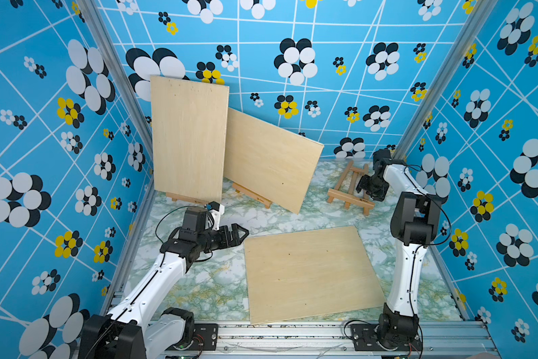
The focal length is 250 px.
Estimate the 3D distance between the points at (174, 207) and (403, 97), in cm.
105.3
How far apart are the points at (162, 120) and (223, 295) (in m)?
0.66
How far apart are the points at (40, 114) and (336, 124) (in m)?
1.02
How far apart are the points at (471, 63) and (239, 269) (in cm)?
104.7
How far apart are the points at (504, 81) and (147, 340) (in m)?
1.13
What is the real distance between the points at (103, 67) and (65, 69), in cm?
17.5
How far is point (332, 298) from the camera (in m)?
0.83
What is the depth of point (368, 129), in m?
1.14
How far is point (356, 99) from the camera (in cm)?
102.2
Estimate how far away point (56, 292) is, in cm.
67.1
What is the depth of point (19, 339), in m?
0.58
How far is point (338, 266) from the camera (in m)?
0.89
